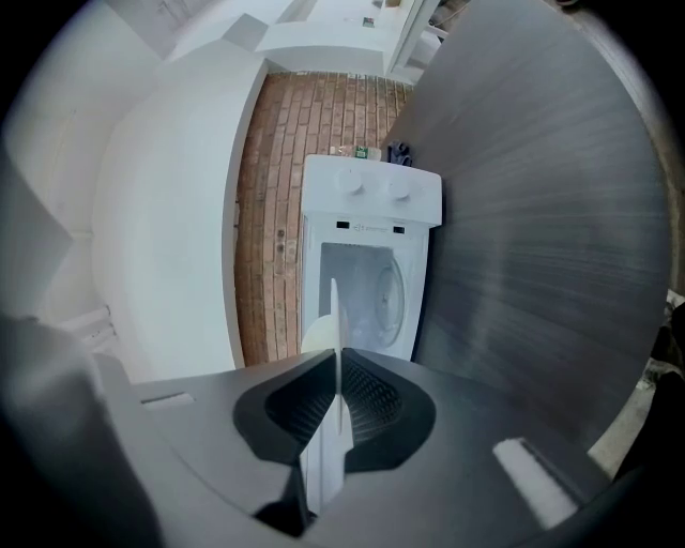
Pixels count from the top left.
<question>Which one's nearer, point (438, 247) or point (224, 154)?</question>
<answer>point (438, 247)</answer>
<question>please estimate depth for the microwave
Measure in mm. Write "missing" for anything that's not in the picture.</question>
<answer>247</answer>
<question>Which has the larger distance to the camera, point (469, 323) or point (232, 234)?</question>
<answer>point (232, 234)</answer>
